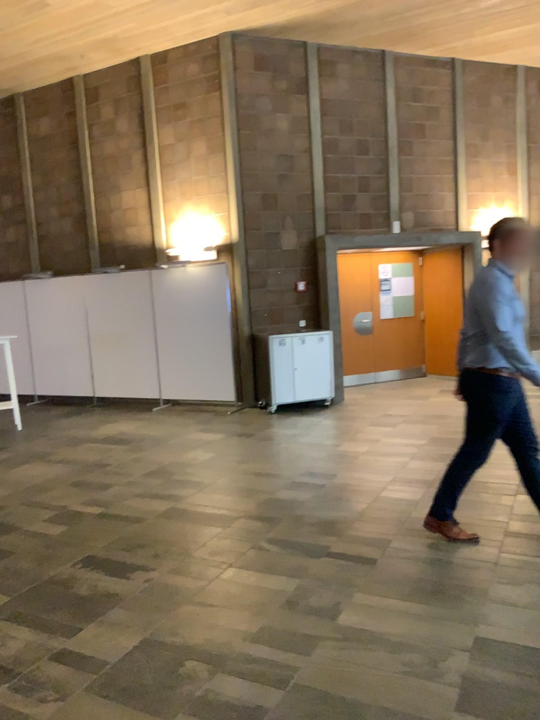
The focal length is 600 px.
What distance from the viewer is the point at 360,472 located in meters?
4.89

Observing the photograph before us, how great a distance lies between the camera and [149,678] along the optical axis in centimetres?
243

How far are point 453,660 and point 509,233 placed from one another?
212 centimetres

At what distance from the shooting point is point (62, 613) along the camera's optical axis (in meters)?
2.97

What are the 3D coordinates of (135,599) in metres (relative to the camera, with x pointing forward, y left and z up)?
(3.05, 0.69, -1.22)

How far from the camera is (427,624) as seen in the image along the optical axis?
268 cm

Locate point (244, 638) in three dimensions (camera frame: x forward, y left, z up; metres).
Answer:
(2.65, 0.12, -1.24)

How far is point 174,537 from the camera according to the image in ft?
12.5

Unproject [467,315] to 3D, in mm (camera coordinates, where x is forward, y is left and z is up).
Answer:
(3326, -1083, 237)

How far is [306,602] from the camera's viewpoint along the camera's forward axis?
2928 millimetres

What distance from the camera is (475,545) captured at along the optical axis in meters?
3.43

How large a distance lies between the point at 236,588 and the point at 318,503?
1.29 meters

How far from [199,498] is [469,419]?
211cm

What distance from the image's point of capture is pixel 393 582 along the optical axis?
10.1 ft

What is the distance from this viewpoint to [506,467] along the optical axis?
4.38 meters

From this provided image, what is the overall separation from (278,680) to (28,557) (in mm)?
2002
